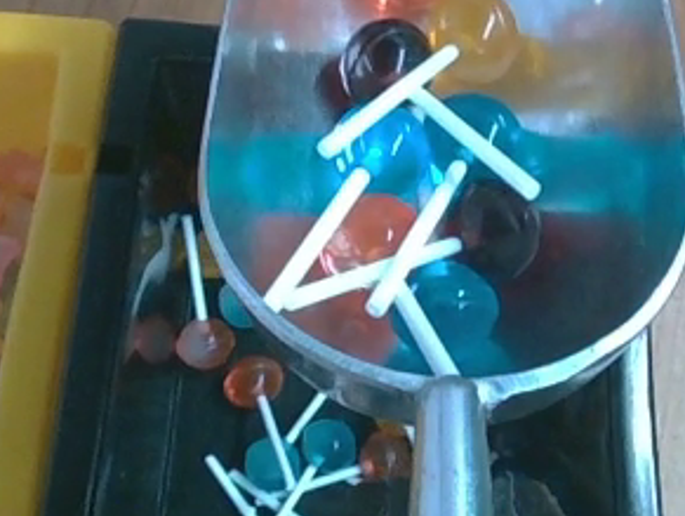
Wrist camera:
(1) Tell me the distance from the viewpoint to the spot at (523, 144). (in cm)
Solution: roughly 13.5 centimeters
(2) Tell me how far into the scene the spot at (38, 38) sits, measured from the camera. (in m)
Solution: roughly 0.208 meters
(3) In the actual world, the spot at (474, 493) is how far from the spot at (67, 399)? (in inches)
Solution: roughly 4.8 inches
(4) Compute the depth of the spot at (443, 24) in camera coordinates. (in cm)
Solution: roughly 13.8 centimeters
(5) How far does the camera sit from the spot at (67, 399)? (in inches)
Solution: roughly 7.3 inches
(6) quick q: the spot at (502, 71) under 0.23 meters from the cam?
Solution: yes
